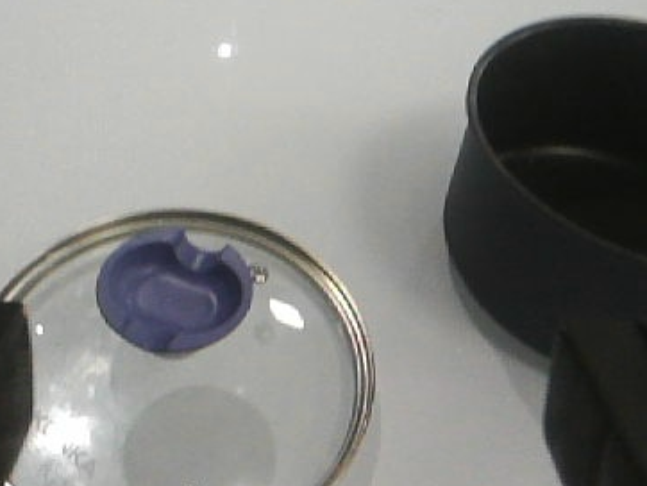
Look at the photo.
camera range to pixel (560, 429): 0.11 m
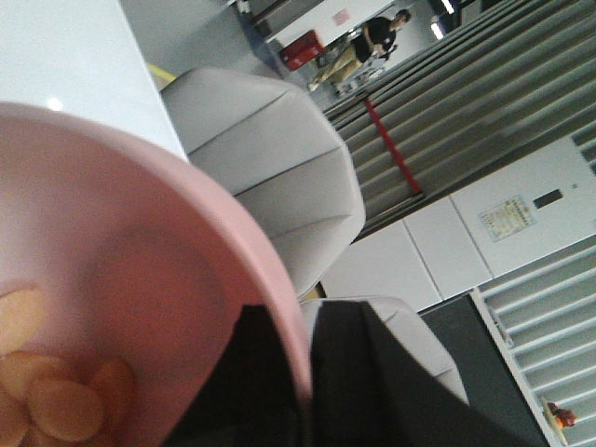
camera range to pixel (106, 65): 0.61 m
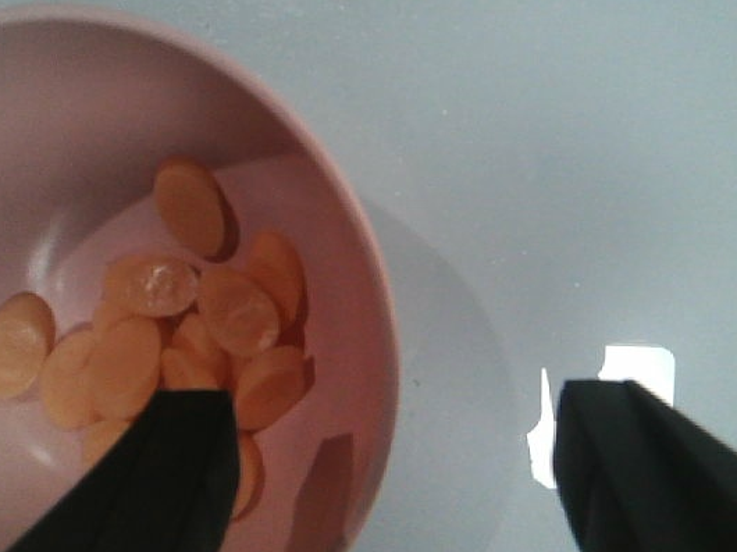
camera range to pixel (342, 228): 0.17 m
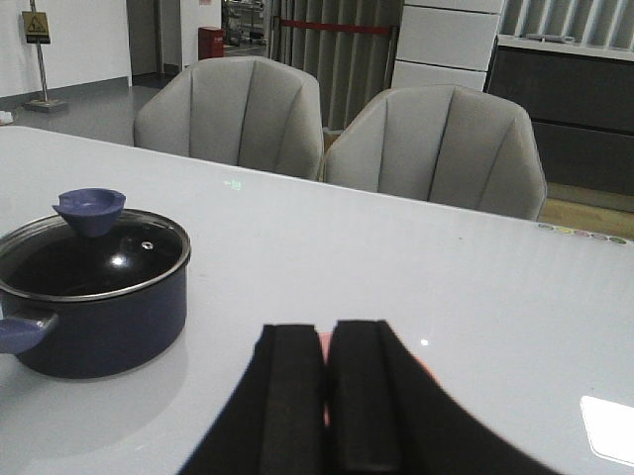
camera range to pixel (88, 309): 0.39 m
